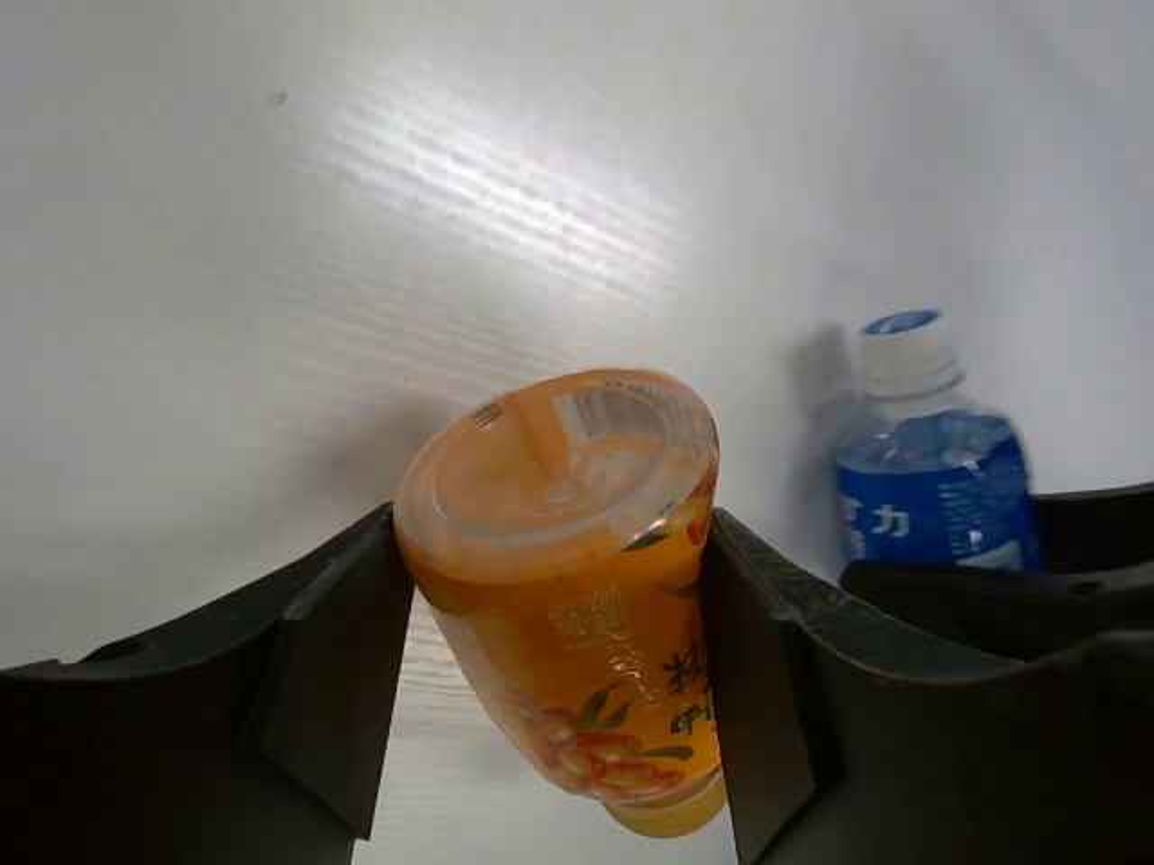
<question>is the orange bottle thinner than 2 cm across</question>
<answer>no</answer>
<question>Let me know the length of the orange bottle. I need it in centimeters. Reply in plain English.</question>
<answer>8.5 cm, roughly.</answer>
<question>The orange bottle is how far from the camera, in centimeters? Reply in plain English.</question>
<answer>I'd say 13.1 cm.</answer>
